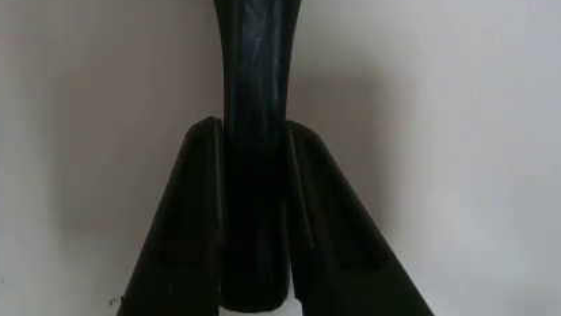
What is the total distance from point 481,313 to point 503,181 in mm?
51

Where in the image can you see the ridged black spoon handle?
(255, 53)

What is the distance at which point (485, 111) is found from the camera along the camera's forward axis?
15.9 cm

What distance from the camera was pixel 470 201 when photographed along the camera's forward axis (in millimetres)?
166

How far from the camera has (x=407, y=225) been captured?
16.4 cm

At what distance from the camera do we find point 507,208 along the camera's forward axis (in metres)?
0.170

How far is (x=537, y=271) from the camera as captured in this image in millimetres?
176

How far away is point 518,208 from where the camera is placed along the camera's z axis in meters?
0.170

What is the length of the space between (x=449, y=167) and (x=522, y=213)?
0.110ft

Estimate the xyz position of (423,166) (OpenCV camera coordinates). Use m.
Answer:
(0.048, 0.003, 0.159)

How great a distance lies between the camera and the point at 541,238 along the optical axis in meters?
0.173

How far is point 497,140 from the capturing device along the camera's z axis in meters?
0.163

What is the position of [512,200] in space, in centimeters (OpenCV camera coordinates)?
(8.1, 1.5, 16.9)
